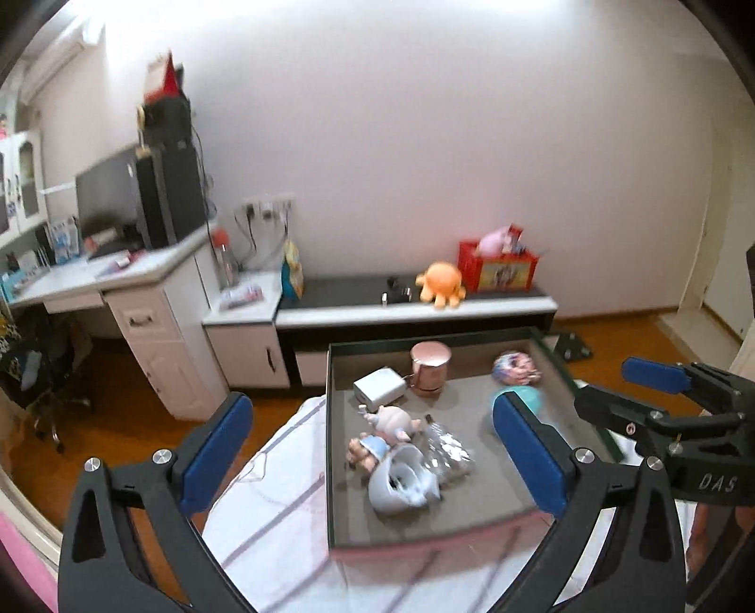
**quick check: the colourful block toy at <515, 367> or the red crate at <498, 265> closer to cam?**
colourful block toy

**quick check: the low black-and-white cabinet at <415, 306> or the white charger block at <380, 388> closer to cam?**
white charger block

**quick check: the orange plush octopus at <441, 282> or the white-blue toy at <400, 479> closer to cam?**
white-blue toy

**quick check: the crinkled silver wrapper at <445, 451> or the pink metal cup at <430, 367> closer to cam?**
crinkled silver wrapper

